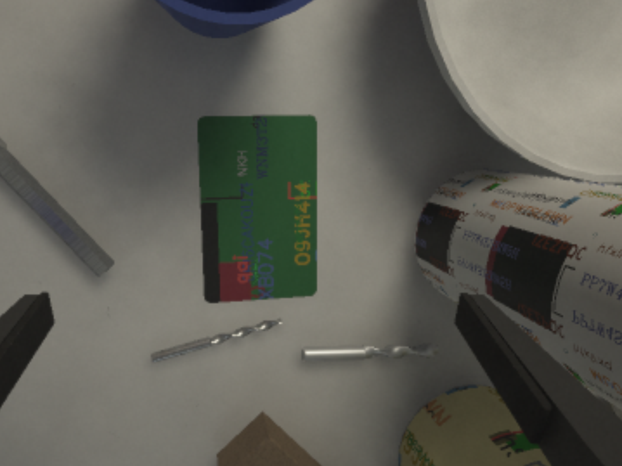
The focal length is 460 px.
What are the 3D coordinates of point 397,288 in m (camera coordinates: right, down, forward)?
(0.042, 0.027, 0.238)

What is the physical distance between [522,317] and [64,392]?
193 mm

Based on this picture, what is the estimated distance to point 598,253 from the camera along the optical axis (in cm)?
13.7

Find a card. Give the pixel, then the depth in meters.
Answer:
(259,207), 0.211 meters

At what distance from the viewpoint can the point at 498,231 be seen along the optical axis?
0.18m

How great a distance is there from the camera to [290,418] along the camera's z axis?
0.24 meters

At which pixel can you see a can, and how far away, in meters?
[584, 281], 0.138 meters

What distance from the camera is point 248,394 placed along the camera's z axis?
9.08 inches

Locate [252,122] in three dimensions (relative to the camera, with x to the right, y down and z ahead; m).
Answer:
(-0.027, -0.050, 0.202)

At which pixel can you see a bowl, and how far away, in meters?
(570, 12), 0.225 meters

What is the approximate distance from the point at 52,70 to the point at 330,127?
0.400 feet

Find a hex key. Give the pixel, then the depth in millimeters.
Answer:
[26,191], 177 millimeters

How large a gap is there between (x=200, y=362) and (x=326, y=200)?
98 mm

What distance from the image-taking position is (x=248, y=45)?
195mm

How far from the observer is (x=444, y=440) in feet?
0.75

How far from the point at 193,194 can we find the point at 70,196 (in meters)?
0.05

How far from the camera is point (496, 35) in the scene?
0.22m

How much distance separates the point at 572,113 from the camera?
22.8cm
